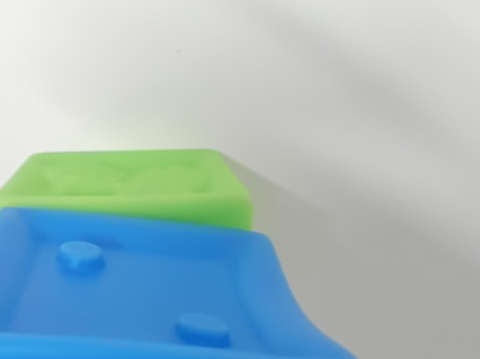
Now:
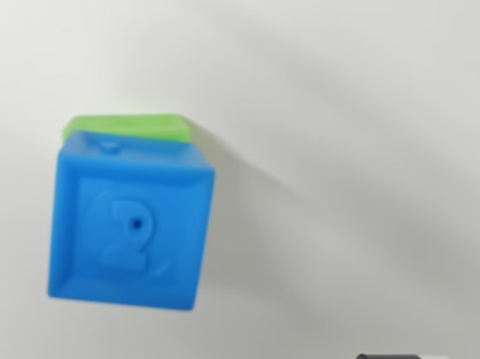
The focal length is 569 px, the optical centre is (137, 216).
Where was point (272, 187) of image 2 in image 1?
[375, 271]
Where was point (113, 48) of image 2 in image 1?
[99, 34]
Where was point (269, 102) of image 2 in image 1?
[378, 128]
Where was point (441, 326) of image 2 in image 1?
out of view
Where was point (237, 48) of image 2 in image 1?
[323, 32]
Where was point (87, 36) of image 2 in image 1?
[51, 11]
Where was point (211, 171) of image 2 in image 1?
out of view
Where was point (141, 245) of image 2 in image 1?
out of view
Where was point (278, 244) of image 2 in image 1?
out of view
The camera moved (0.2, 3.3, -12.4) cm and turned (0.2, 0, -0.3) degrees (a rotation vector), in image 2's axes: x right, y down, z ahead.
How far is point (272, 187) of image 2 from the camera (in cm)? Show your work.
Match in image 1: (375, 271)
Lens distortion: small
Without the rotation = (375, 271) rotated by (-0.2, 0, 0.3) degrees = (375, 274)
Shift in x = 375 - 272 = 103 px
Pixels from centre = 375 - 137 = 238 px
Depth = (focal length × move right - pixels from centre × move ahead) / shift = (569 × 0.2 - 238 × (-12.4)) / 103 = (113.8 - (-2951.2)) / 103 = 3065 / 103 = 29.8 cm
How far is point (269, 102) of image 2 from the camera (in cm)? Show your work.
Match in image 1: (378, 128)
Lens distortion: small
Without the rotation = (378, 128) rotated by (-0.2, 0, 0.3) degrees = (378, 131)
Shift in x = 378 - 269 = 109 px
Pixels from centre = 378 - 137 = 241 px
Depth = (focal length × move right - pixels from centre × move ahead) / shift = (569 × 0.2 - 241 × (-12.4)) / 109 = (113.8 - (-2988.4)) / 109 = 3102.2 / 109 = 28.5 cm
